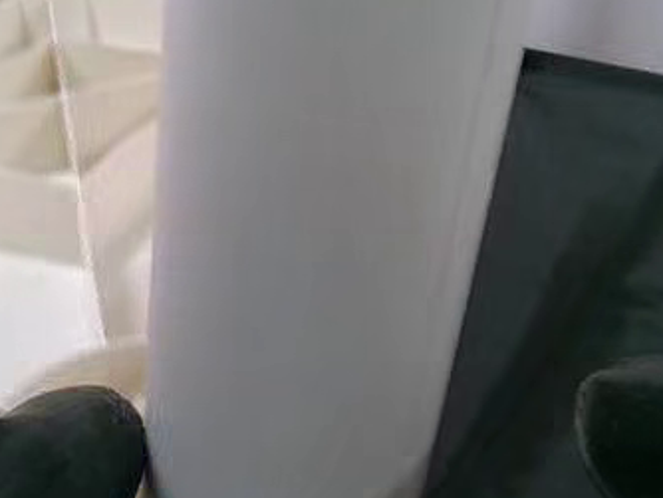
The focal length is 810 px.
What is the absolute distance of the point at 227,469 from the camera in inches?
3.30

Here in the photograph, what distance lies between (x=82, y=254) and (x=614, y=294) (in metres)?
0.214

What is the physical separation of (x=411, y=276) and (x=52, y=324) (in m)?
0.193

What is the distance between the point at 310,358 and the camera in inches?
3.10

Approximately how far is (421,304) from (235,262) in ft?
0.064

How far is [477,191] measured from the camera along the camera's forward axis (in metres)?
0.084

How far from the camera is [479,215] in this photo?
89 millimetres

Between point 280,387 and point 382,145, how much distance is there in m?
0.026

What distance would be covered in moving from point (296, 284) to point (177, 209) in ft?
0.048

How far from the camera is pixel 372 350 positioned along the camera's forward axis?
3.16 inches

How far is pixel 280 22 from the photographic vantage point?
0.071 metres

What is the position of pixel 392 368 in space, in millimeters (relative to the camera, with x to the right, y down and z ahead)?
(6, 12, 82)

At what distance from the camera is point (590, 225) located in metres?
0.394

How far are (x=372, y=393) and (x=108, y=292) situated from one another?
0.675 ft

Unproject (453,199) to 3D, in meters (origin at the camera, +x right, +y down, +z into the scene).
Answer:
(0.012, -0.005, 0.080)

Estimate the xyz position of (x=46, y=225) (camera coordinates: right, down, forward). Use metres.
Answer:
(-0.105, -0.009, 0.293)

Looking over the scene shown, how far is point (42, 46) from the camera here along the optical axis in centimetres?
50.6

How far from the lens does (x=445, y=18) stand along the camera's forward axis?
0.239ft
